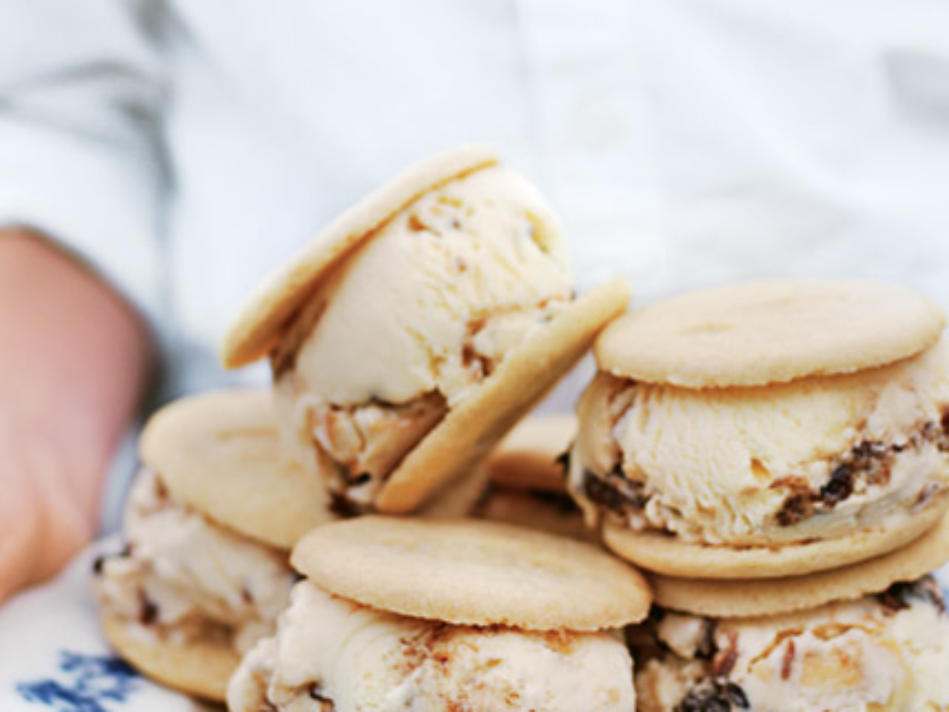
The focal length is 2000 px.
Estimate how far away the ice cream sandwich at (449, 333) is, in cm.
72.2
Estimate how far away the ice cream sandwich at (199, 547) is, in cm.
76.4
